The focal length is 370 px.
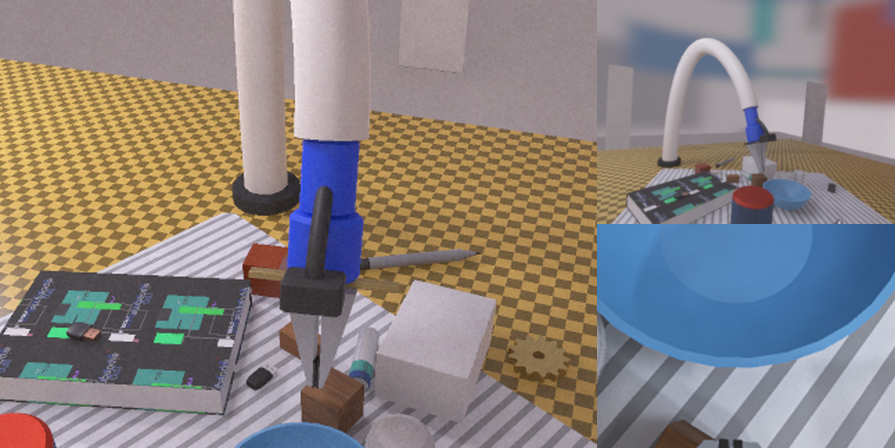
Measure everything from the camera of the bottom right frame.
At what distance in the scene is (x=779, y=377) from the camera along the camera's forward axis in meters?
0.156

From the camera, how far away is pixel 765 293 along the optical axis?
0.514 ft

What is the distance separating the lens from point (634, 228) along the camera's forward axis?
151mm

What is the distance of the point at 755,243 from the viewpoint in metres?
0.161

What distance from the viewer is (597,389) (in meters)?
0.152

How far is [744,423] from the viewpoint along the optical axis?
0.152m

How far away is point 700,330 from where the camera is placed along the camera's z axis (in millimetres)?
136

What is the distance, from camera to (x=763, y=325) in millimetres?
143
